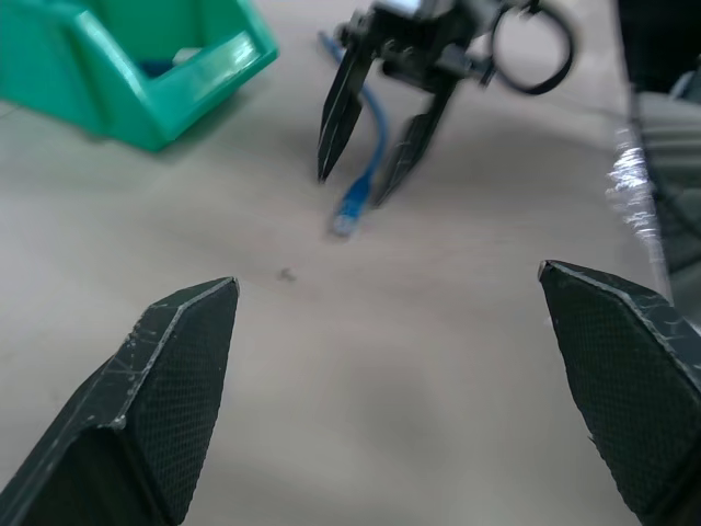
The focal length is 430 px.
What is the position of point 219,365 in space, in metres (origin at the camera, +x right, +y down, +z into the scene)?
(-0.026, 0.021, 0.088)

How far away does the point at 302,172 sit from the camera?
239 millimetres

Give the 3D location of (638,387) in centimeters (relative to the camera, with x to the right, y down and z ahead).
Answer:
(4.5, 1.9, 6.7)

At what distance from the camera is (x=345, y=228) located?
21.2 cm

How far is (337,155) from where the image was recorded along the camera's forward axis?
241mm

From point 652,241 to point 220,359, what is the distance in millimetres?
229

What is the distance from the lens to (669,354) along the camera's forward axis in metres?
0.060

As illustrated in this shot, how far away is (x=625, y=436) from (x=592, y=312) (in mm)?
21

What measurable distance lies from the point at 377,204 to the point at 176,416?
0.173 metres

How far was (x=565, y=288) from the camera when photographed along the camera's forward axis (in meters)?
0.089

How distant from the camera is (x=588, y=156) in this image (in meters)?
0.273

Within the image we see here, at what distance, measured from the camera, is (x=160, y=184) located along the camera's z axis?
0.227m

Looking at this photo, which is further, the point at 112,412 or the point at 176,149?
the point at 176,149

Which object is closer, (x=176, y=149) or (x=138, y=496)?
(x=138, y=496)

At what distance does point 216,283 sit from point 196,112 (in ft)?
0.603

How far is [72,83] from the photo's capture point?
234 millimetres

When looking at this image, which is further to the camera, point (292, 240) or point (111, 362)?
point (292, 240)

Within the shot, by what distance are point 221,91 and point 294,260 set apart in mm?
129

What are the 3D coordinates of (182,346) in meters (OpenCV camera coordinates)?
(-0.027, 0.013, 0.070)

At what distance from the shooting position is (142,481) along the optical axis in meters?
0.060
